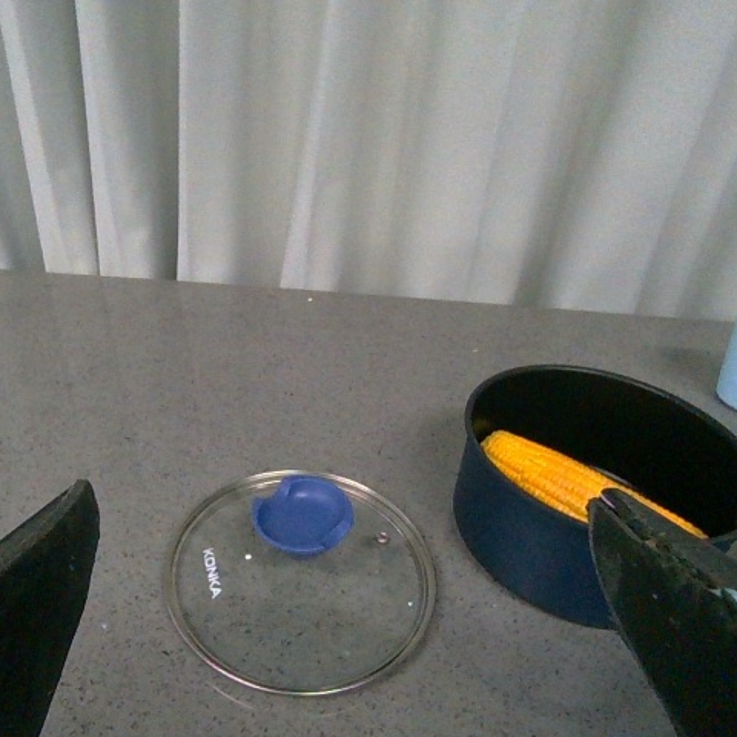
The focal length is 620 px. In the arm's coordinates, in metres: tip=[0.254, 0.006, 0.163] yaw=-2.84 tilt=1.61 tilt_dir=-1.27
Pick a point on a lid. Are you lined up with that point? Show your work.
Lid: at (301, 579)
Where the gripper would land, going straight down: below the picture
Error right in the picture ≈ 0.012 m
Error up in the picture ≈ 0.200 m
Picture right, in the arm's axes = (cos(yaw), sin(yaw)) = (cos(-2.84), sin(-2.84)) = (-0.955, -0.297)
Picture up, in the arm's axes = (-sin(yaw), cos(yaw)) = (0.297, -0.955)
Move = error right × picture right + error up × picture up = 0.012 × (-0.955, -0.297) + 0.200 × (0.297, -0.955) = (0.048, -0.195) m
Goal = tip + move = (0.254, 0.006) + (0.048, -0.195) = (0.302, -0.189) m
Distance to move = √(0.048² + (-0.195)²) = 0.201 m
Lined up (within 0.02 m)? 0.201 ≥ 0.02, so no
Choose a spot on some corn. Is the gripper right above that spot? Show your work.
Corn: at (556, 479)
Where the gripper would land, going straight down: below the picture
Error right in the picture ≈ 0.167 m
Error up in the picture ≈ 0.224 m
Picture right, in the arm's axes = (cos(yaw), sin(yaw)) = (cos(-2.84), sin(-2.84)) = (-0.955, -0.297)
Picture up, in the arm's axes = (-sin(yaw), cos(yaw)) = (0.297, -0.955)
Move = error right × picture right + error up × picture up = 0.167 × (-0.955, -0.297) + 0.224 × (0.297, -0.955) = (-0.093, -0.264) m
Goal = tip + move = (0.254, 0.006) + (-0.093, -0.264) = (0.161, -0.258) m
Distance to move = √((-0.093)² + (-0.264)²) = 0.280 m
Lined up (within 0.02 m)? 0.280 ≥ 0.02, so no
